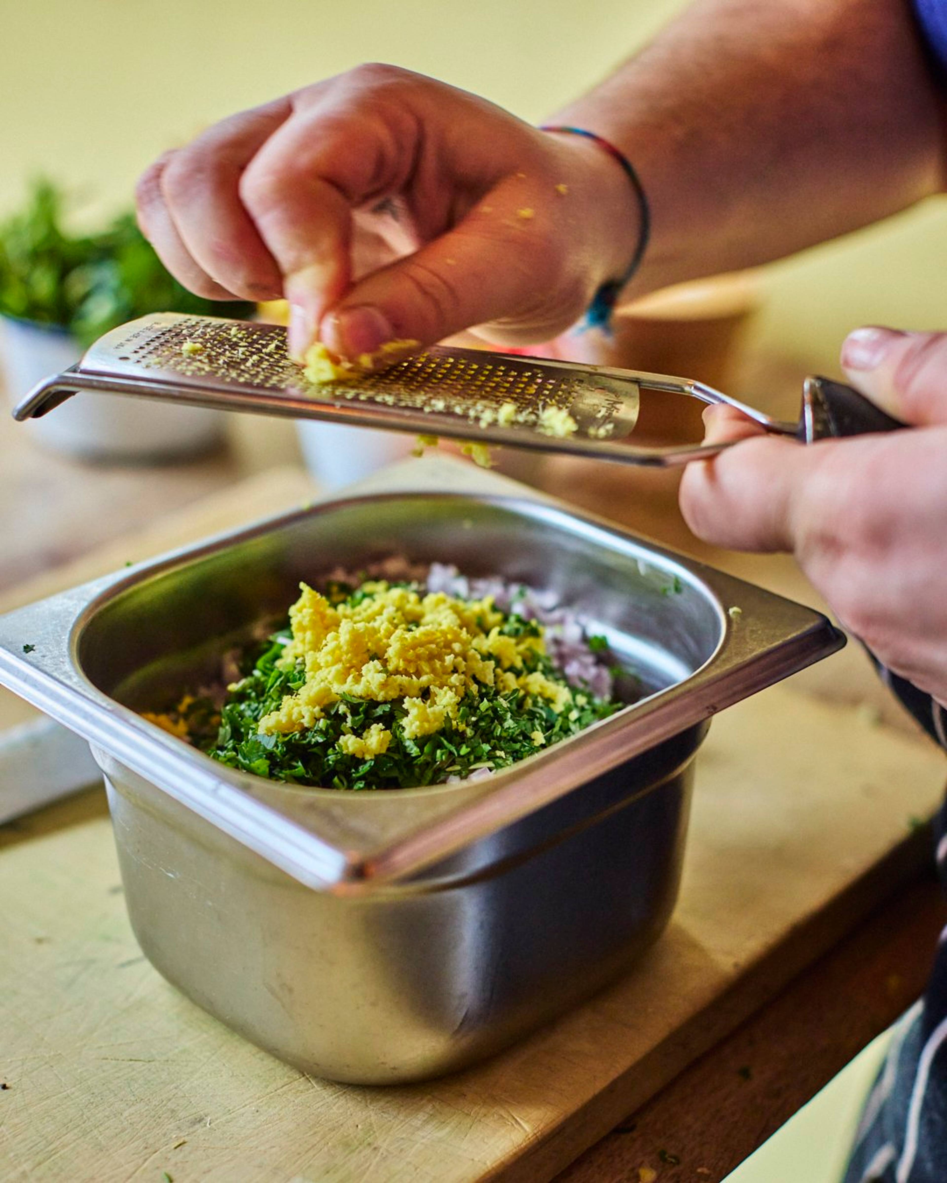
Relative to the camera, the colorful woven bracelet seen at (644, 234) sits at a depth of 57 cm.
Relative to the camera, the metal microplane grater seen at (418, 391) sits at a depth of 44 cm.
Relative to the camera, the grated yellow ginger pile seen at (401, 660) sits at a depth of 47 cm.
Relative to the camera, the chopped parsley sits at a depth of 46 cm.
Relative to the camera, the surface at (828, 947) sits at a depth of 52 cm.
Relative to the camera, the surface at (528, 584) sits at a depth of 58 cm.
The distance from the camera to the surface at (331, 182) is 47 cm.
